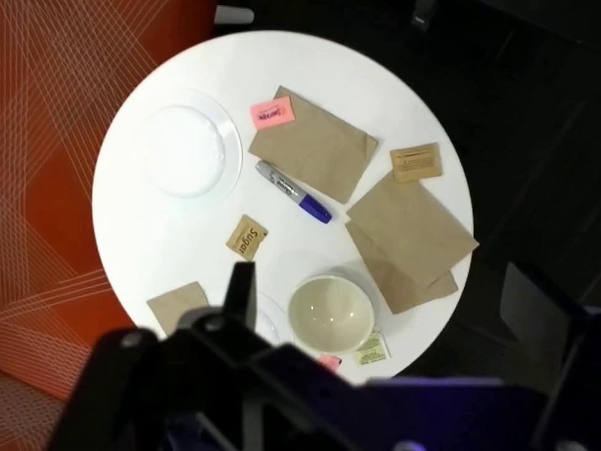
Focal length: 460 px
Say the depth of pixel (189, 357).
(a) 19 cm
(b) 6 cm
(c) 4 cm
(d) 11 cm
Answer:
(d)
Of pixel (91, 22) and pixel (282, 24), which has the smaller depth?
(a) pixel (91, 22)
(b) pixel (282, 24)
Answer:
(a)
Estimate how far from the lens pixel (45, 134) is.
(a) 101 cm
(b) 207 cm
(c) 424 cm
(d) 49 cm
Answer:
(a)
